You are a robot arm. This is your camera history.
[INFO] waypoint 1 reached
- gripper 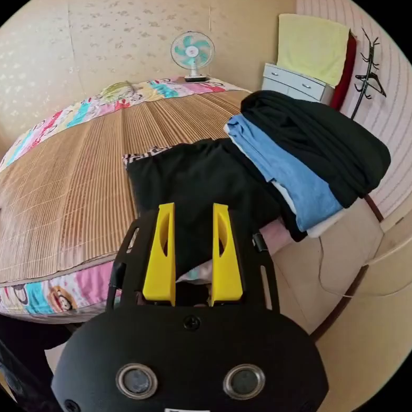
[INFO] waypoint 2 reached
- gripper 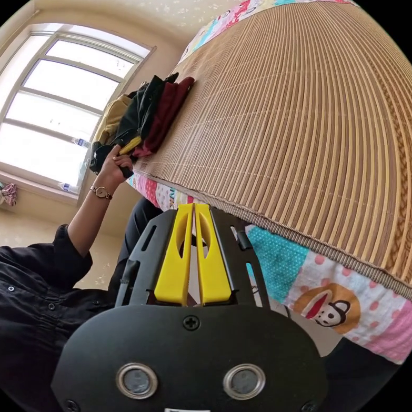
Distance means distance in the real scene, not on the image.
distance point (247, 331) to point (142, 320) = 0.039 m
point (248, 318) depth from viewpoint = 0.045 m
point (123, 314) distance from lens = 0.041 m
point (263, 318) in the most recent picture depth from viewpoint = 0.044 m
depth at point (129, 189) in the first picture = 0.334 m
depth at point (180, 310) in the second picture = 0.046 m
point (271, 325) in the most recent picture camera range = 0.042 m
